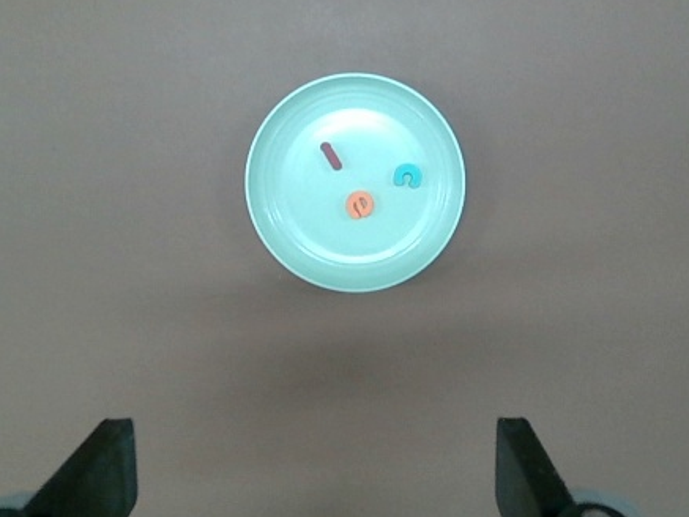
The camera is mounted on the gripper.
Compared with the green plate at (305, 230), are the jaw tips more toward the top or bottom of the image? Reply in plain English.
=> The jaw tips are closer to the bottom edge than the green plate at (305, 230).
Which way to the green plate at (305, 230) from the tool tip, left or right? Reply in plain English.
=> Easy: left.
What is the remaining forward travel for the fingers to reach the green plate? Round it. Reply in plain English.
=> Looks like 41 centimetres.
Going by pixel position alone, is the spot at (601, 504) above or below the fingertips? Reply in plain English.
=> The spot at (601, 504) appears below the fingertips in the photo.
